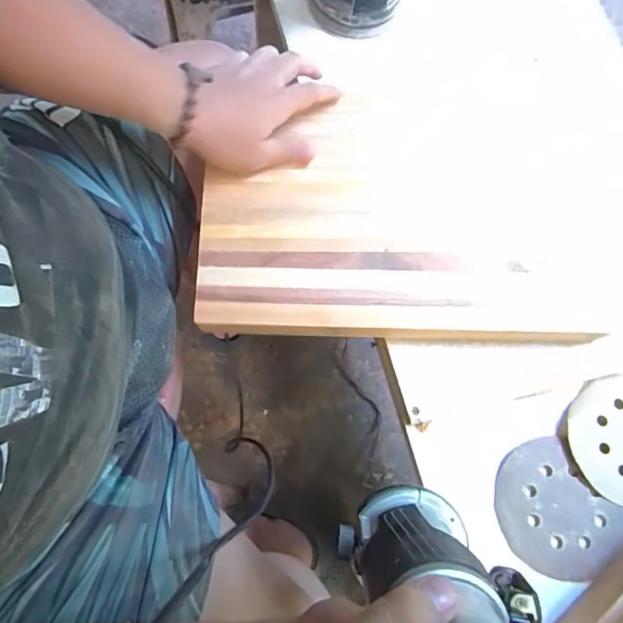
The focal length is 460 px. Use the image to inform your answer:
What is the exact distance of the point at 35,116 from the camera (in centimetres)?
43.6

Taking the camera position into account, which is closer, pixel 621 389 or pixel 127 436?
pixel 127 436

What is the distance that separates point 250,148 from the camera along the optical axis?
431 millimetres

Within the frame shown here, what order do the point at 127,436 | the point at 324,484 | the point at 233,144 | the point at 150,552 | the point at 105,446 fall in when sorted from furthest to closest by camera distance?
the point at 324,484 → the point at 233,144 → the point at 127,436 → the point at 150,552 → the point at 105,446

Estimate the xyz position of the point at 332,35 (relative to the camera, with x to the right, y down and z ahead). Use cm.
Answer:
(2.5, -34.3, 58.2)

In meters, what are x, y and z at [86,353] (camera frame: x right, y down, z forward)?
(-0.136, 0.026, 0.269)

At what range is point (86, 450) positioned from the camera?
283 mm

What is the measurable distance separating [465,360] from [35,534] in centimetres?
37.7

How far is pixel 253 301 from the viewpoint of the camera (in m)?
0.418

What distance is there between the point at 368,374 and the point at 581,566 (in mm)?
587

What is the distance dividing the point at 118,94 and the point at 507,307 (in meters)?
0.387

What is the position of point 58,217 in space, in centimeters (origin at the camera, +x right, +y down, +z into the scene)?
(-16.0, -5.9, 28.2)

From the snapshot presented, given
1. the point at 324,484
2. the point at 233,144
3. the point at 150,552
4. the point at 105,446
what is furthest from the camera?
the point at 324,484

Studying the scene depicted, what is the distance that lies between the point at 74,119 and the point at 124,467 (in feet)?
1.103

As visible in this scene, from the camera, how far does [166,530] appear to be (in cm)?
36.1

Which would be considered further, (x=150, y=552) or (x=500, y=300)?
(x=500, y=300)

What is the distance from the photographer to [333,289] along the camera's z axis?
1.395 feet

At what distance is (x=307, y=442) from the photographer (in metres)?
0.945

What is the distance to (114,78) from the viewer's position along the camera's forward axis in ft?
1.197

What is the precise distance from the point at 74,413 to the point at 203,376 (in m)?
0.720

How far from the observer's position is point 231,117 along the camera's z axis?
1.352ft

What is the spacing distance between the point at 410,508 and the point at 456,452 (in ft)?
0.447
